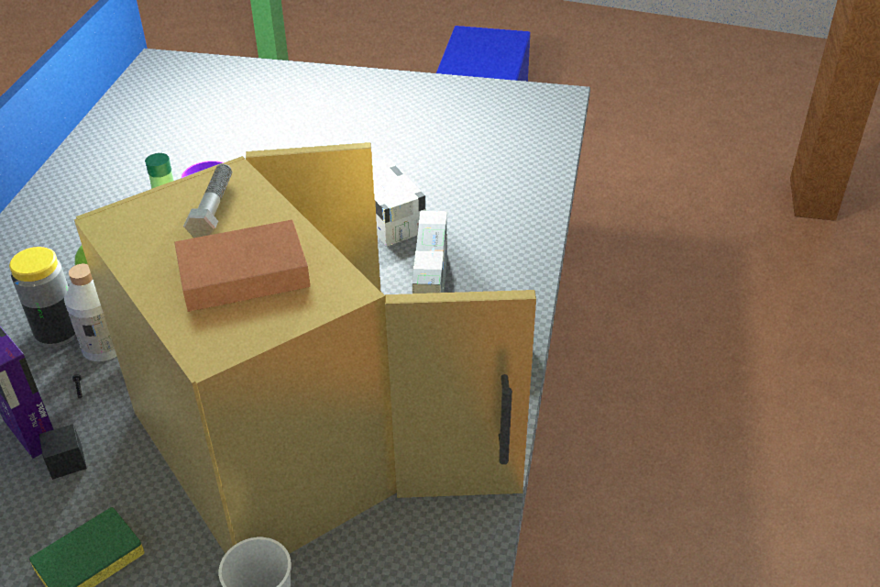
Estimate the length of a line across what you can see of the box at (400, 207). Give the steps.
Physical span ≈ 11.9 cm
Opposite edges: (398, 168), (403, 239)
Span in the image = √((403 - 398)² + (239 - 168)²) = 71 px
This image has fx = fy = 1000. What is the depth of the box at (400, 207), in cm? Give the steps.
Distance = focal length · physical span / span in the image = 1000 · 11.9 / 71 = 167.6 cm
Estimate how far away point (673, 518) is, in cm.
199.5
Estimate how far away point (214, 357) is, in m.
0.95
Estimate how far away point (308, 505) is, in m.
1.14
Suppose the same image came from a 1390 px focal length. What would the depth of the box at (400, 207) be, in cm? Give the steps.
Distance = focal length · physical span / span in the image = 1390 · 11.9 / 71 = 233.0 cm
